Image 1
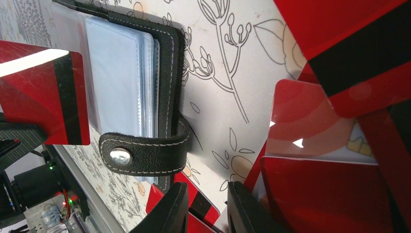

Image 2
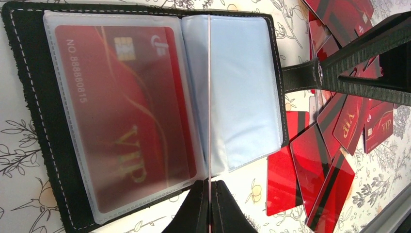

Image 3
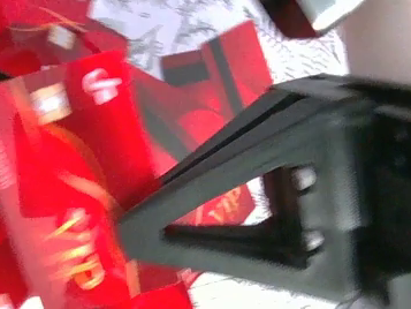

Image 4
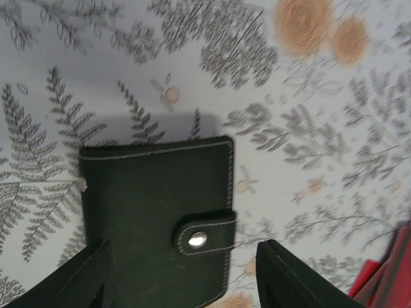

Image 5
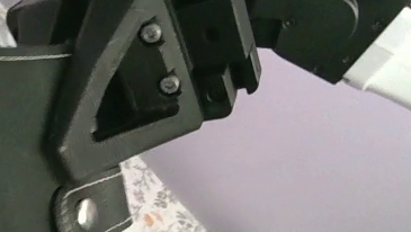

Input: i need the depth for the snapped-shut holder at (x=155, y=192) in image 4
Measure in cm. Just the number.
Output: 13.2
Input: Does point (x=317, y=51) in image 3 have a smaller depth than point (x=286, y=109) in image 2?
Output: Nope.
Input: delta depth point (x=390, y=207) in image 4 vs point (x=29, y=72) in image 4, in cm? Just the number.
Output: 14.7
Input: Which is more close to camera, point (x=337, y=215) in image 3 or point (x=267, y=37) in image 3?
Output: point (x=337, y=215) in image 3
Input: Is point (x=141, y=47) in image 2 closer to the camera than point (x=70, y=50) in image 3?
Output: Yep.
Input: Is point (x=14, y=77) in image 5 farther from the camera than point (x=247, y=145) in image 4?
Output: Nope.
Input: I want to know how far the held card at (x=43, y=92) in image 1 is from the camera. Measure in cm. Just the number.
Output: 14.7
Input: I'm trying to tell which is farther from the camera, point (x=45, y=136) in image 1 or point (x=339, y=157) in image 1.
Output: point (x=45, y=136) in image 1
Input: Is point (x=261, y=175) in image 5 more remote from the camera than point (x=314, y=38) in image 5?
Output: Yep.
